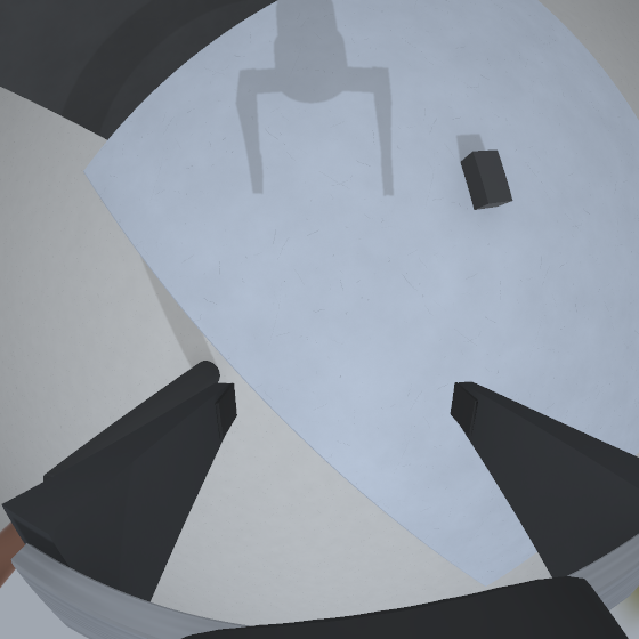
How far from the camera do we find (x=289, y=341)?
25.9cm

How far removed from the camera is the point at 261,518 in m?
1.033

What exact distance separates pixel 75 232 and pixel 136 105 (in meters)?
0.790

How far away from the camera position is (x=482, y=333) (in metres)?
0.251

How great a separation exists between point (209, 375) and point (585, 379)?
0.890 m

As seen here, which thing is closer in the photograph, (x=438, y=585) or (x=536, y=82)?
(x=536, y=82)

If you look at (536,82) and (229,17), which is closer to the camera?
(536,82)

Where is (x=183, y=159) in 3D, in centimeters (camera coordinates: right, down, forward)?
(-12.7, -14.9, 23.9)

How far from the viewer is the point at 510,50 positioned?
202 millimetres

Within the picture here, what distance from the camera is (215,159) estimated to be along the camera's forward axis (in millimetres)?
238

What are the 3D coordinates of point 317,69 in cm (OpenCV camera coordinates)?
(-0.2, -23.5, 22.1)

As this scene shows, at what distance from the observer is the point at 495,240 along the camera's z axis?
23.8 centimetres

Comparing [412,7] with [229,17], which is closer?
[412,7]

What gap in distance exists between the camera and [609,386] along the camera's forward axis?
25.2 cm

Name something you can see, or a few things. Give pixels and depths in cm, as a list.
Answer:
- block [486, 179]: 20.5 cm

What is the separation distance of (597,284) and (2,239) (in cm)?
205.5

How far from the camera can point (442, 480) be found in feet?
0.902

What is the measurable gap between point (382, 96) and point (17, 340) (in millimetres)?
1746
